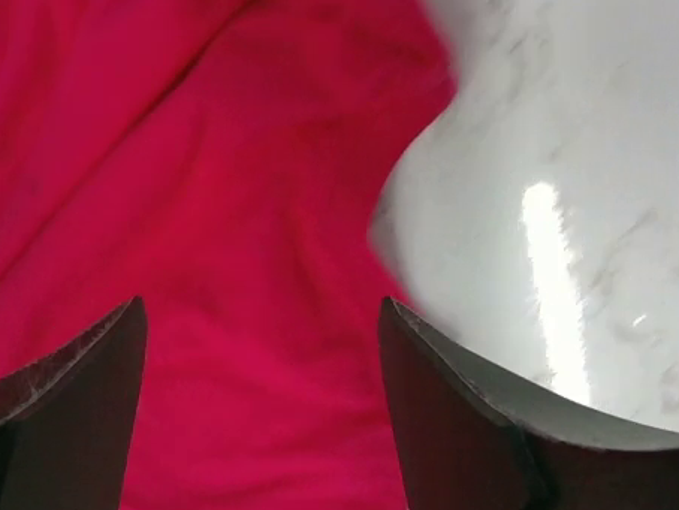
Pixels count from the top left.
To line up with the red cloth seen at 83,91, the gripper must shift left.
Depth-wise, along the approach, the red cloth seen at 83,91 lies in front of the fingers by 16.6 centimetres.
